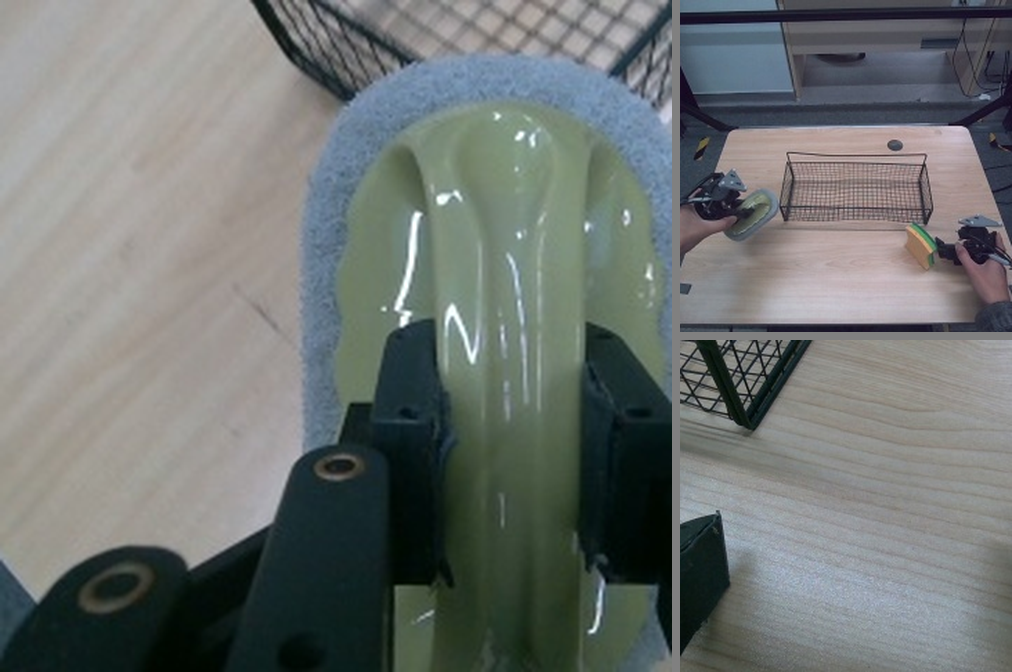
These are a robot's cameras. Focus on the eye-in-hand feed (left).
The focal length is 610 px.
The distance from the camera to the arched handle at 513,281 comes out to eight centimetres.
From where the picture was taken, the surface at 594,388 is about eight centimetres away.
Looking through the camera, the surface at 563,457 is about eight centimetres away.
